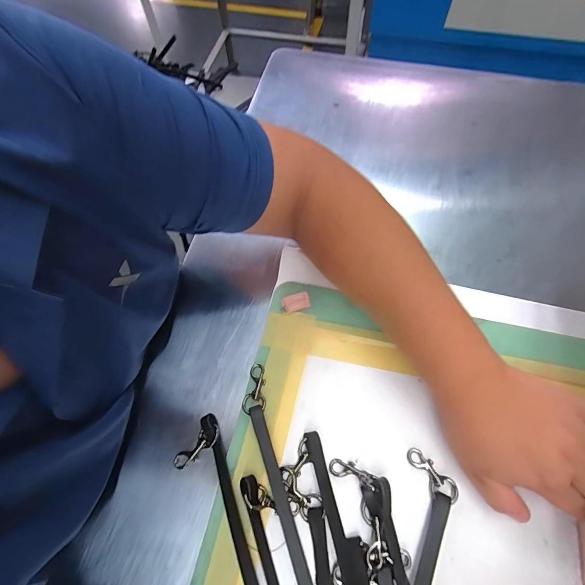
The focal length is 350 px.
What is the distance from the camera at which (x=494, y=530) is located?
297mm

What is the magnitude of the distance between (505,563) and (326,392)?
20.0cm

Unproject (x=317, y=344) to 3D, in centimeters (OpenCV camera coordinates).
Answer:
(2.7, 5.7, 37.4)

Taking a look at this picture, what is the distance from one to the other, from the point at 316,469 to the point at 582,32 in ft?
5.81

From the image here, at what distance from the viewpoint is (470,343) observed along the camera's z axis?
0.933 feet

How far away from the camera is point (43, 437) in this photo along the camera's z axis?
235 millimetres

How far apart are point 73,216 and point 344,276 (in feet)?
0.71

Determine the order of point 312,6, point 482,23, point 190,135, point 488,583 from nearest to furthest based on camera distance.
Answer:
point 190,135
point 488,583
point 482,23
point 312,6

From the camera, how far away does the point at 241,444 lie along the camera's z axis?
331 mm

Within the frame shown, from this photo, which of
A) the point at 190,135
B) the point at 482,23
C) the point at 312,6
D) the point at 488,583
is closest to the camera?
the point at 190,135

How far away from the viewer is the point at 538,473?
26.7 centimetres

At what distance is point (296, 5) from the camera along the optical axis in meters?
2.15

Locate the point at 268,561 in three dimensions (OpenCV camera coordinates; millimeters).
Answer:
(-20, 227, 292)

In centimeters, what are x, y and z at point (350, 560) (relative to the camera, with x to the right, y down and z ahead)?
(4.8, 22.1, 28.6)

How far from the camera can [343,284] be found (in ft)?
1.08

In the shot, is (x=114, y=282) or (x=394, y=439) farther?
(x=394, y=439)

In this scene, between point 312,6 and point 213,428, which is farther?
point 312,6

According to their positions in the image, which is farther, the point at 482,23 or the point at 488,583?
the point at 482,23

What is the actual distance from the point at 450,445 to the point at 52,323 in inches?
12.36

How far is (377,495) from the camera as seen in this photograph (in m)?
0.30

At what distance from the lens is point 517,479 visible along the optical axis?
0.901ft

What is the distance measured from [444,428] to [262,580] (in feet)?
0.65

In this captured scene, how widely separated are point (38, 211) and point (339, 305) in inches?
11.34
